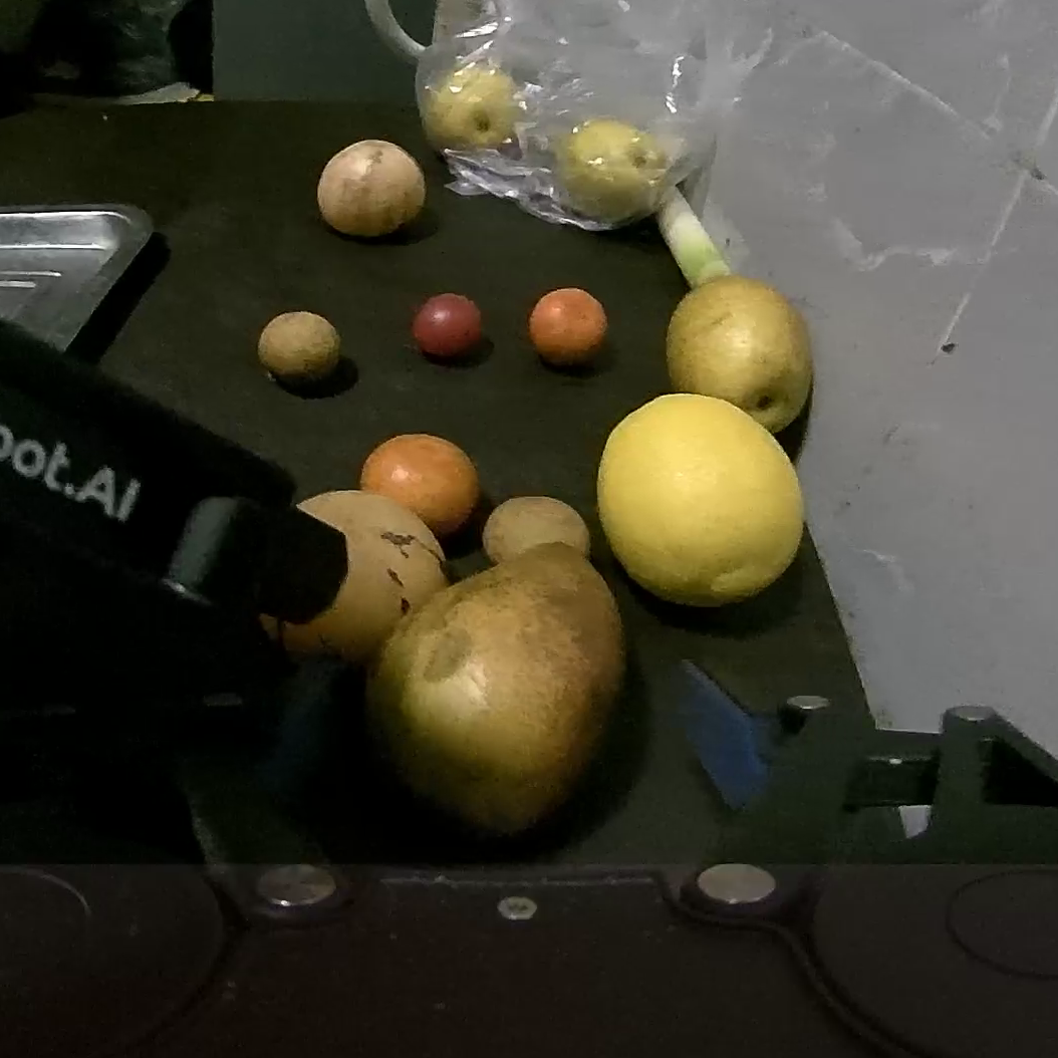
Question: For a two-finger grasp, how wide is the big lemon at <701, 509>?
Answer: approximately 5.6 centimetres

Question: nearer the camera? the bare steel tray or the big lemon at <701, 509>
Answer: the big lemon

